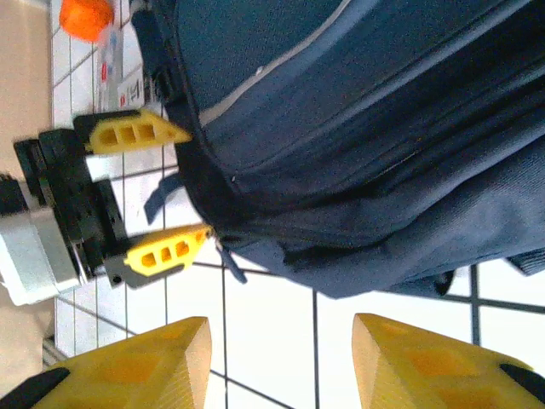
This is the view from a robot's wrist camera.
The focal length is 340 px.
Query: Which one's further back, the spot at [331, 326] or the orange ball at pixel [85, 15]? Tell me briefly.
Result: The orange ball at pixel [85, 15], I'd say.
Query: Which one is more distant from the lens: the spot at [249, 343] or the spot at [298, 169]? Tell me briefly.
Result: It would be the spot at [249, 343].
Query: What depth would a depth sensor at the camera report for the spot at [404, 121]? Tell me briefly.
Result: I'd estimate 14.6 centimeters.
